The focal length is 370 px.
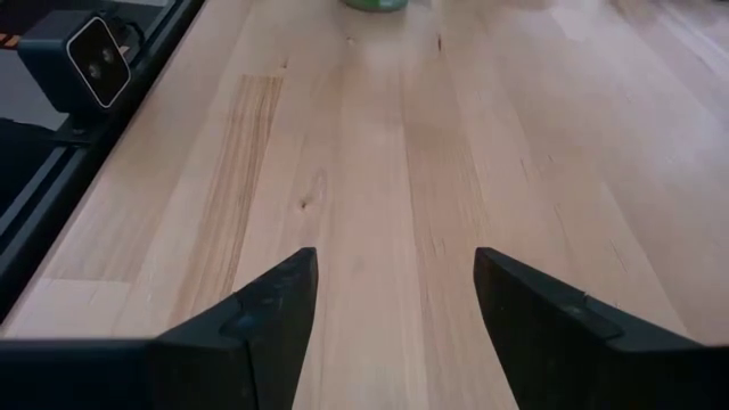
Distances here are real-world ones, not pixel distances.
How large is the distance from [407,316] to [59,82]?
234 millimetres

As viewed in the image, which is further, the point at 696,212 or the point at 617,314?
the point at 696,212

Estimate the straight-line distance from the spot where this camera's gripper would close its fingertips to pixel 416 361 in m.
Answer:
0.085

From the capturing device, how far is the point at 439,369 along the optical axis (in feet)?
0.563

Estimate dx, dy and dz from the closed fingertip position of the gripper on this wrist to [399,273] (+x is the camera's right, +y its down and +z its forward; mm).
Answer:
(9, 19, 92)

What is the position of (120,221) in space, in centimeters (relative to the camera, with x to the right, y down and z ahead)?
(-13.5, 1.0, 20.5)

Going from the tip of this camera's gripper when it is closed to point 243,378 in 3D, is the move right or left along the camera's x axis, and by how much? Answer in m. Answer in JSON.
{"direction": "left", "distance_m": 0.029}

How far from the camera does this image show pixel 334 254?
205 mm

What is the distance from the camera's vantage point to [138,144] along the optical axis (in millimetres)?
243

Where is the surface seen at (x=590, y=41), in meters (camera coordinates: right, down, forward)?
(0.247, -0.176, 0.398)

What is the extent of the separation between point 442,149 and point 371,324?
5.53 inches

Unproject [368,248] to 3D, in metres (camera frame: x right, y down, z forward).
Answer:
(0.003, 0.025, 0.210)

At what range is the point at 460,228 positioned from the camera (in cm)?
22.4

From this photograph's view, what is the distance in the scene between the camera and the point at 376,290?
0.636ft

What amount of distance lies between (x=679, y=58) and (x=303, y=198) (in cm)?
43.2

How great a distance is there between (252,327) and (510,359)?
0.063 meters

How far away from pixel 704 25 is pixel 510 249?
0.459 metres

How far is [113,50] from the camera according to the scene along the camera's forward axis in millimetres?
236

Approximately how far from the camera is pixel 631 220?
9.48 inches

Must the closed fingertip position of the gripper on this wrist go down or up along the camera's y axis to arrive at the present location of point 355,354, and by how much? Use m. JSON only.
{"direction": "down", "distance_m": 0.051}

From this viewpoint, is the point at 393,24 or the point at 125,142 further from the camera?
the point at 393,24

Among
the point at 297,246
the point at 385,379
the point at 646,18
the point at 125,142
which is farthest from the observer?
the point at 646,18

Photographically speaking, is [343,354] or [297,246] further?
[297,246]

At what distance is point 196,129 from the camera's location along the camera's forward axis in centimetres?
25.8

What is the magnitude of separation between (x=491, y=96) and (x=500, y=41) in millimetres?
103

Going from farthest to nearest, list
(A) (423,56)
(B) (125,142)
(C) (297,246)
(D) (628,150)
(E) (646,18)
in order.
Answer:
1. (E) (646,18)
2. (A) (423,56)
3. (D) (628,150)
4. (B) (125,142)
5. (C) (297,246)

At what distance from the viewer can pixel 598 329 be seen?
0.060 meters
